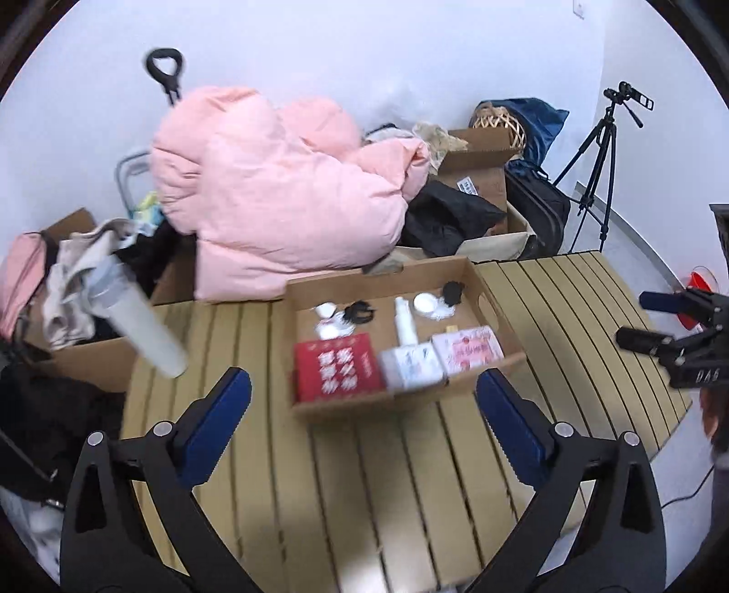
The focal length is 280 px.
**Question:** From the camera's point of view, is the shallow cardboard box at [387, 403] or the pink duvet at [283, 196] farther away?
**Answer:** the pink duvet

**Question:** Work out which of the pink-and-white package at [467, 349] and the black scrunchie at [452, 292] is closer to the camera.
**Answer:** the pink-and-white package

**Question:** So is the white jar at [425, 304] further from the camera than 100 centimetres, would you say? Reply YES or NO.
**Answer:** NO

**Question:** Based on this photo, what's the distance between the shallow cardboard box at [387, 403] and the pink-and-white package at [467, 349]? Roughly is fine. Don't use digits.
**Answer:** fifteen centimetres

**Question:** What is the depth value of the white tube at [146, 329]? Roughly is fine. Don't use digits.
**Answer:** thirty centimetres

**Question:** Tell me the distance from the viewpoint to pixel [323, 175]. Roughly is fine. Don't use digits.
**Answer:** forty-two centimetres

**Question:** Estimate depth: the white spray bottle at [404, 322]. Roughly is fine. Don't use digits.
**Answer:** forty-one centimetres

